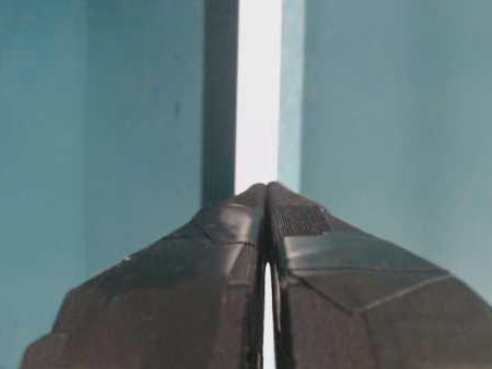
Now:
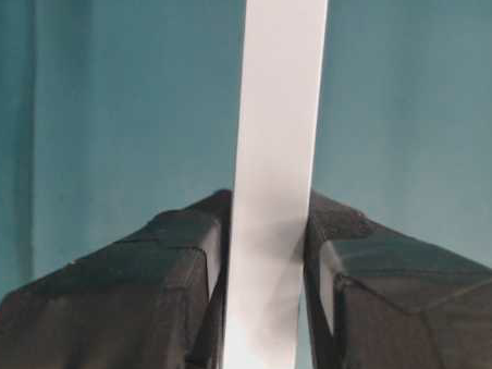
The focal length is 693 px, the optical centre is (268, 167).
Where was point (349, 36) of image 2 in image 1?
[341, 49]
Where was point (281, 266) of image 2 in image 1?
moved
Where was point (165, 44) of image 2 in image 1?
[53, 79]
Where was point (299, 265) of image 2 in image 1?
moved
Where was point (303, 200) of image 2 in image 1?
moved
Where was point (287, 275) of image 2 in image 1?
moved
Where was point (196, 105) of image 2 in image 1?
[107, 172]
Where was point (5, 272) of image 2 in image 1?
out of view
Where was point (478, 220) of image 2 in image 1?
out of view
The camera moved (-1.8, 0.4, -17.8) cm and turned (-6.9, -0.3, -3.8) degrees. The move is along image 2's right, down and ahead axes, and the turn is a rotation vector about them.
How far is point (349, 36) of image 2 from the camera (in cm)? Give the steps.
Match in image 1: (341, 49)
Lens distortion: small
Without the rotation = (341, 49) rotated by (6.9, 0.3, 3.8) degrees = (357, -34)
Shift in y = -34 − 36 = -70 px
Pixels from centre = -34 − 167 = -201 px
Depth = (focal length × move down − pixels from centre × move ahead) / shift = (693 × 0.4 − (-201) × (-17.8)) / (-70) = (277.2 − 3577.8) / (-70) = -3300.6 / (-70) = 47.2 cm
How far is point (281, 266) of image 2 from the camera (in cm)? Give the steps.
Match in image 1: it moved, so can't triangulate
Estimated depth ≈ 13.7 cm
